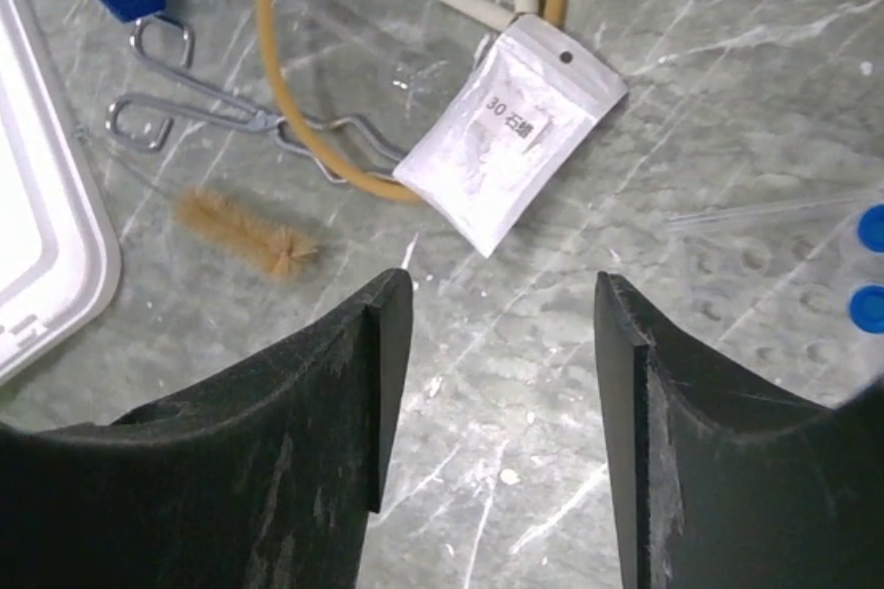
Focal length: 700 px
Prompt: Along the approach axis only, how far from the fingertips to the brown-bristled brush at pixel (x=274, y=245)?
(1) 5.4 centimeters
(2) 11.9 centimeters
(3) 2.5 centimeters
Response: 2

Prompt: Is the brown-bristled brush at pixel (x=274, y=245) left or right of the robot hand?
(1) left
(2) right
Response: 1

